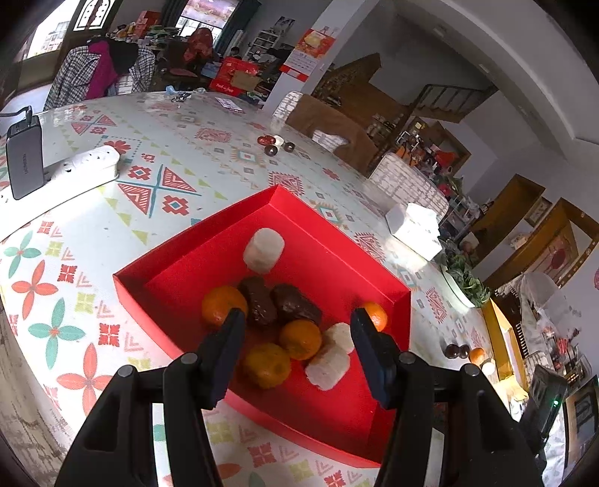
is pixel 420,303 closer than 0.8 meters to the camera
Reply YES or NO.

YES

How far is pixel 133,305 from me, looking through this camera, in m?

0.112 meters

